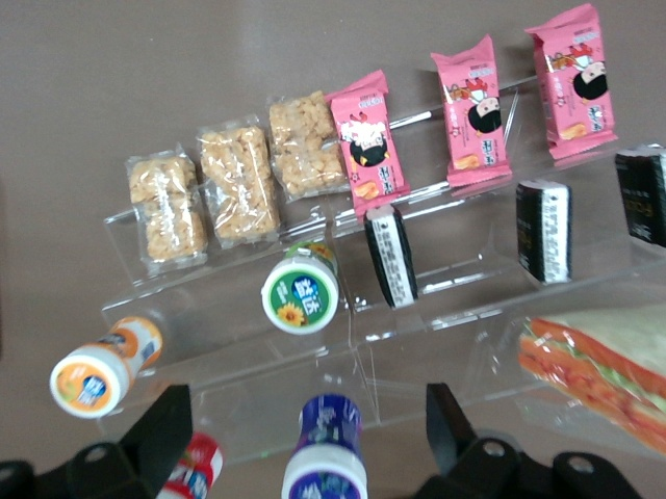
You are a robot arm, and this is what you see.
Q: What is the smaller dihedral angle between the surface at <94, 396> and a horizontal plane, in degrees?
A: 5
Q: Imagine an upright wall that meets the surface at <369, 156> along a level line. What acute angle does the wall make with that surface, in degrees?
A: 87
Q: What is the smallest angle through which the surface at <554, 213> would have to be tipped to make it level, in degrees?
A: 12
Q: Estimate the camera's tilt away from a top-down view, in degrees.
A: 12
